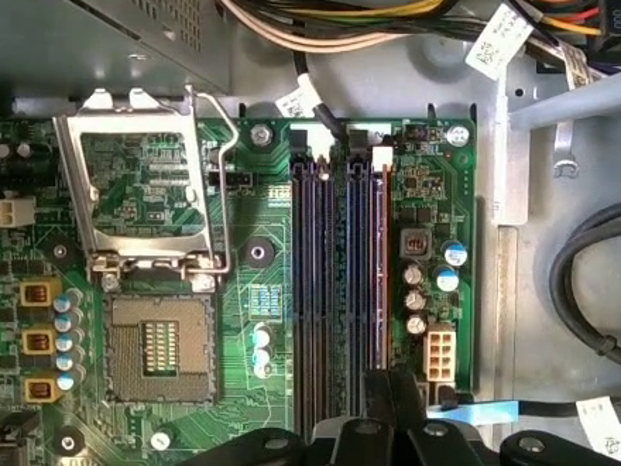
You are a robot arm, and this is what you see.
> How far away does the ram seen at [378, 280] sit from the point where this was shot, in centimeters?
19.7 centimeters
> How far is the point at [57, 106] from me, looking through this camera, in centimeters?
22.0 centimeters
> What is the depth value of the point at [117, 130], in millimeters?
189 millimeters
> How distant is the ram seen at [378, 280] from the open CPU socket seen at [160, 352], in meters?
0.089 meters
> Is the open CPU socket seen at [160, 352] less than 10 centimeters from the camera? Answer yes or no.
no
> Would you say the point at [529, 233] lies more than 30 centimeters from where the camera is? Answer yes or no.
no
